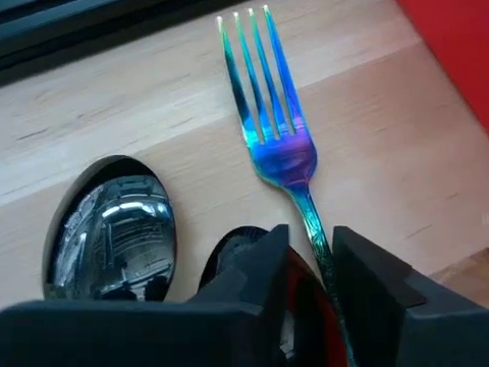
Aiming the end effector at the iridescent fork at (271, 121) requires, in the camera image, a move up.
The gap from the gripper tips to the spoon at (113, 229) is around 6.2 centimetres.
The side of the gripper that the iridescent fork at (271, 121) is on is the left.
